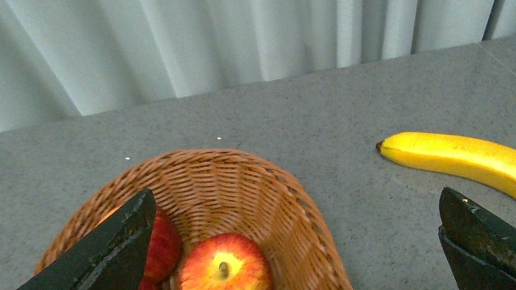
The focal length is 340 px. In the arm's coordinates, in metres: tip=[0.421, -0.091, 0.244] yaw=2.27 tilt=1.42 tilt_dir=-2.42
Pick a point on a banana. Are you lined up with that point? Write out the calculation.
Banana: pixel (491, 164)
Where the gripper would land, going straight down: below the image
Error right in the image ≈ 0.193 m
Error up in the image ≈ 0.161 m
Image right, in the arm's axes = (cos(yaw), sin(yaw)) = (cos(2.27), sin(2.27)) = (-0.644, 0.765)
Image up, in the arm's axes = (-sin(yaw), cos(yaw)) = (-0.765, -0.644)
Move = error right × image right + error up × image up = 0.193 × (-0.644, 0.765) + 0.161 × (-0.765, -0.644) = (-0.247, 0.044) m
New position = tip + move = (0.421, -0.091) + (-0.247, 0.044) = (0.174, -0.047) m
Distance to move = √((-0.247)² + 0.044²) = 0.251 m
Lined up (within 0.02 m)? 0.251 ≥ 0.02, so no
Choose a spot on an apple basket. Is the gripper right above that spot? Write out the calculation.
Apple basket: pixel (214, 192)
Where the gripper would land, going straight down: below the image
Error right in the image ≈ -0.081 m
Error up in the image ≈ 0.161 m
Image right, in the arm's axes = (cos(yaw), sin(yaw)) = (cos(2.27), sin(2.27)) = (-0.644, 0.765)
Image up, in the arm's axes = (-sin(yaw), cos(yaw)) = (-0.765, -0.644)
Move = error right × image right + error up × image up = -0.081 × (-0.644, 0.765) + 0.161 × (-0.765, -0.644) = (-0.071, -0.166) m
New position = tip + move = (0.421, -0.091) + (-0.071, -0.166) = (0.350, -0.257) m
Distance to move = √((-0.071)² + (-0.166)²) = 0.181 m
Lined up (within 0.02 m)? 0.181 ≥ 0.02, so no
